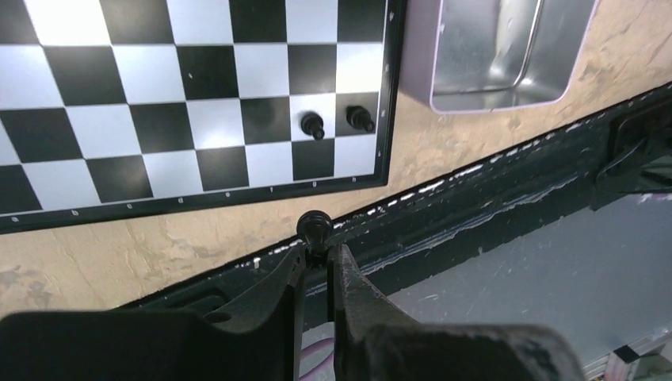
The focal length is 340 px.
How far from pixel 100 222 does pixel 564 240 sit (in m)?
0.470

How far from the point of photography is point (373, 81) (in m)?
0.234

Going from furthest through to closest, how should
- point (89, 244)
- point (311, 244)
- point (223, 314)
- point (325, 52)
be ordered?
point (89, 244) > point (325, 52) > point (311, 244) > point (223, 314)

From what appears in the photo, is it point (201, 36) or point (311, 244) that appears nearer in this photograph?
point (311, 244)

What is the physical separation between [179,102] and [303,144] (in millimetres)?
82

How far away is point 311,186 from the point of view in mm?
259

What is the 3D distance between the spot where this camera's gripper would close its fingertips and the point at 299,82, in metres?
0.122

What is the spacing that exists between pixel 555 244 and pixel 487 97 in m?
0.243

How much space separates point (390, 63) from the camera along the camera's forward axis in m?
0.231

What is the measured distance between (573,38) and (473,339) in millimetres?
280

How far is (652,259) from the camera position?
0.498 metres

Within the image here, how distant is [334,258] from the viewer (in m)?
0.121

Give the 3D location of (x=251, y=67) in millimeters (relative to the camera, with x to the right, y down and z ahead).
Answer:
(-54, -77, 206)

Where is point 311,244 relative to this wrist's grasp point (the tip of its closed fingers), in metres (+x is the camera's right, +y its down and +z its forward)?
(-0.005, -0.004, -0.003)

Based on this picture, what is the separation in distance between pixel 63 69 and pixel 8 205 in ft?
0.306

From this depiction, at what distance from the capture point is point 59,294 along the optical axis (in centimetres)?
26.0

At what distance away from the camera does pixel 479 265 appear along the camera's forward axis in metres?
0.382

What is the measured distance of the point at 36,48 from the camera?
172 mm

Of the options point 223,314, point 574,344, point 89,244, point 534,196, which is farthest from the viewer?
point 574,344

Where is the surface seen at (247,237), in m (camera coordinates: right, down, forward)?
(-0.078, 0.037, 0.285)

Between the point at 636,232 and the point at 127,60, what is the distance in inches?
23.23

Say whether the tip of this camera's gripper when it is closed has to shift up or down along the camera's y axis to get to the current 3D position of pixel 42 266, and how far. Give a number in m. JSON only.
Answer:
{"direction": "down", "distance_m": 0.028}

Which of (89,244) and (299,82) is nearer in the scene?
(299,82)

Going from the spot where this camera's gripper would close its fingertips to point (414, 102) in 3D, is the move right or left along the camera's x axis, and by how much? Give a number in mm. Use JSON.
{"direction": "right", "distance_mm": 66}

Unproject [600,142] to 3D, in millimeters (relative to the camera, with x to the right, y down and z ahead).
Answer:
(268, -53, 349)

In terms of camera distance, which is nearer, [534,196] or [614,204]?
[534,196]

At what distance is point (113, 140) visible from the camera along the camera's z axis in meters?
0.203
